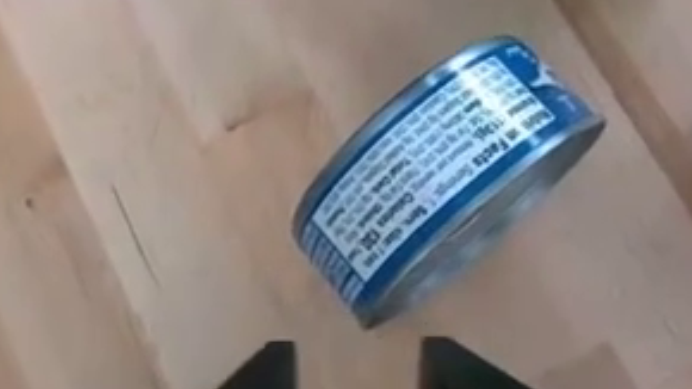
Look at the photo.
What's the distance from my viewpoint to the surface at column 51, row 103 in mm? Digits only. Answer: 279
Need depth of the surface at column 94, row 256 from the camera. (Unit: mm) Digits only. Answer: 265
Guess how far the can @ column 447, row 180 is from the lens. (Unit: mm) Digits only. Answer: 180
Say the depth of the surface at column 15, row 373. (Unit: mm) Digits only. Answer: 257
